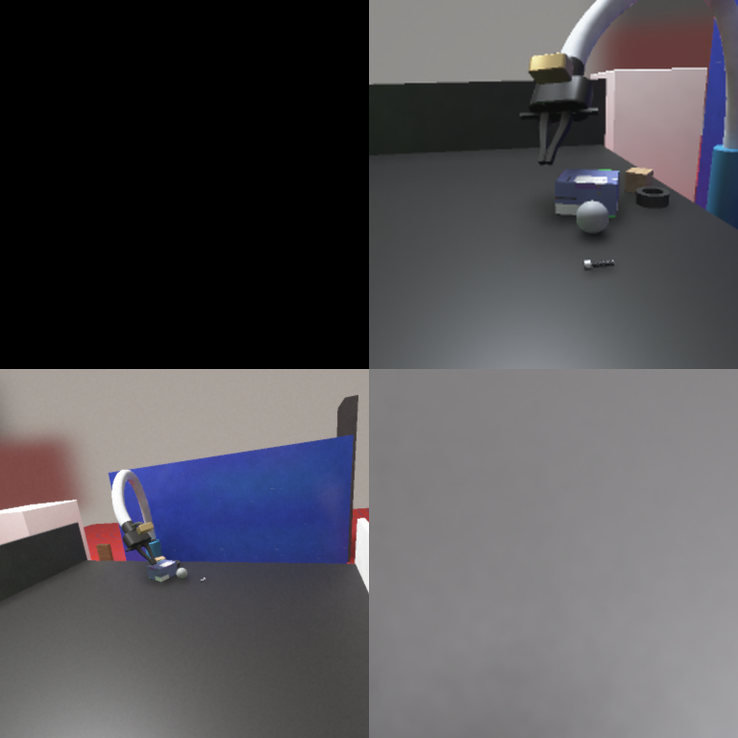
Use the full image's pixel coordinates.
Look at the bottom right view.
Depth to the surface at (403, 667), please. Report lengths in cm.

Maybe 19.7 cm.

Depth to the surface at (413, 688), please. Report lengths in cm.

Maybe 19.5 cm.

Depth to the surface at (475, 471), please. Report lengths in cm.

Maybe 21.7 cm.

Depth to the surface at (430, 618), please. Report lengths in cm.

Maybe 20.2 cm.

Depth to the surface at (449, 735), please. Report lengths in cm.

Maybe 19.0 cm.

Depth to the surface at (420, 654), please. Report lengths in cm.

Maybe 19.8 cm.

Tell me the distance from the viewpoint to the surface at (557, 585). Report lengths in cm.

Roughly 20.3 cm from the viewpoint.

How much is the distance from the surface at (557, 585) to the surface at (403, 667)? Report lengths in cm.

3.7 cm or so.

